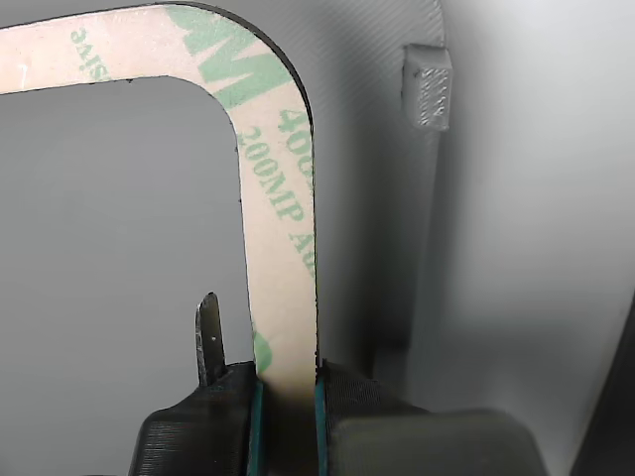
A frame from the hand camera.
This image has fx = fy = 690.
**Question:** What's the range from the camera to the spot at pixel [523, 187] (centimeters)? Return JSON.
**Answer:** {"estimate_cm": 20}

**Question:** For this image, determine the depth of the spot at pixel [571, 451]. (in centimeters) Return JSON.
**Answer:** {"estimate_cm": 24}

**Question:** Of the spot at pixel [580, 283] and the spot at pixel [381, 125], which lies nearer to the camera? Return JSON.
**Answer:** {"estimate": "spot at pixel [381, 125]"}

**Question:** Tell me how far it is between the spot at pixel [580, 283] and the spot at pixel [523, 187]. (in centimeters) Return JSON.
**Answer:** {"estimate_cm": 4}

